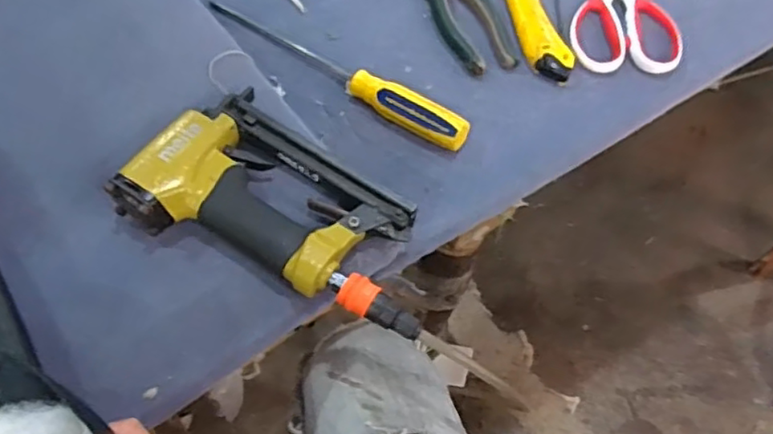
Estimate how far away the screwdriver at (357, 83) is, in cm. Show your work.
Edges: (210, 6), (466, 140)
Real size across the line of sight ≈ 25.7 cm
Size in pixels = sqrt((466 - 210)^2 + (140 - 6)^2) = 289 px
Focal length ≈ 630 px
Depth = focal length * real size / size in pixels = 630 * 25.7 / 289 = 56.0 cm
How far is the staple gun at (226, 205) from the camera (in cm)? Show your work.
Edges: (109, 180), (368, 309)
Real size across the line of sight ≈ 21.8 cm
Size in pixels = sqrt((368 - 109)^2 + (309 - 180)^2) = 289 px
Depth = focal length * real size / size in pixels = 630 * 21.8 / 289 = 47.5 cm
